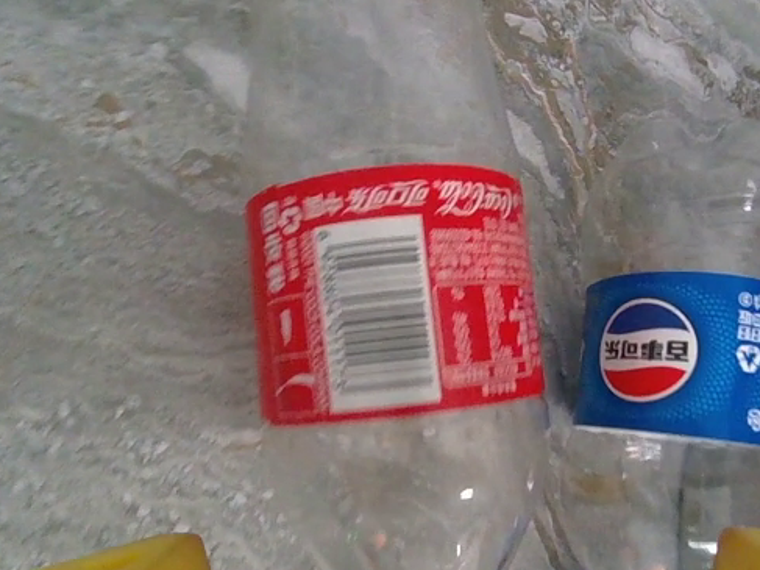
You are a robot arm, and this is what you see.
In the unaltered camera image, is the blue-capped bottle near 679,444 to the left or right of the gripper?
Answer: right
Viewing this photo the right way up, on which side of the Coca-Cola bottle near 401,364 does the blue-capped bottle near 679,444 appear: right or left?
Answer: right
